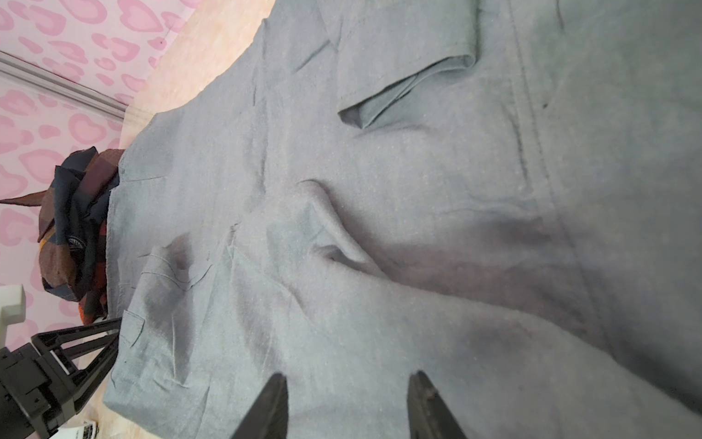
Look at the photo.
(1) Tell me the distance from the viewpoint to the point at (x=388, y=422). Measure in cm. Roughly is fine.
Solution: 14 cm.
(2) Tell me the distance from the viewpoint to the point at (x=42, y=315). Measure in cm. Roughly is fine.
Solution: 61 cm.
(3) Tell me the distance from the viewpoint to the point at (x=54, y=85). Measure in cm. Roughly is fine.
Solution: 67 cm.
